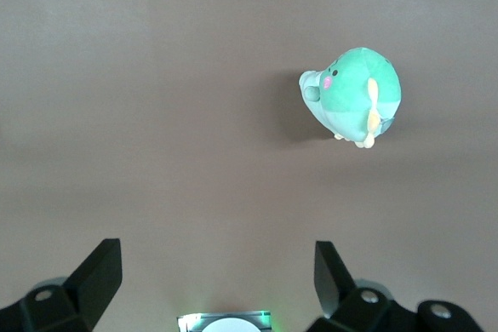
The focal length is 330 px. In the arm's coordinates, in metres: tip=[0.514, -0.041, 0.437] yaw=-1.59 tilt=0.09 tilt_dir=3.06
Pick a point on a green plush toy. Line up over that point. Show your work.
Green plush toy: pixel (353, 97)
Going straight down, the gripper lands at: (235, 113)
Offset right in the image ≈ 0.151 m
Offset up in the image ≈ 0.046 m
Image right, in the arm's axes = (cos(yaw), sin(yaw)) = (cos(-1.59), sin(-1.59)) = (-0.019, -1.000)
Image up, in the arm's axes = (-sin(yaw), cos(yaw)) = (1.000, -0.019)
Move = offset right × image right + offset up × image up = 0.151 × (-0.019, -1.000) + 0.046 × (1.000, -0.019) = (0.043, -0.152) m
New position = tip + move = (0.514, -0.041) + (0.043, -0.152) = (0.557, -0.193) m
Distance to move = √(0.043² + (-0.152)²) = 0.158 m
Lined up before the move (within 0.02 m)? 0.158 ≥ 0.02, so no
